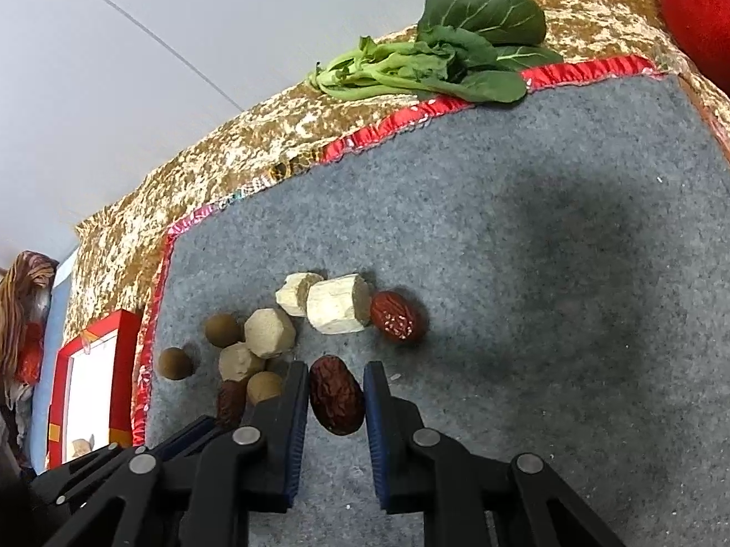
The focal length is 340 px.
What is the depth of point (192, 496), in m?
0.055
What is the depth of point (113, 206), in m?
0.436
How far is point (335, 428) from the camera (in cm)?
10.8
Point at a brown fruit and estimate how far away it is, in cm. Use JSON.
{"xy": [335, 393], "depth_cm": 10.8}
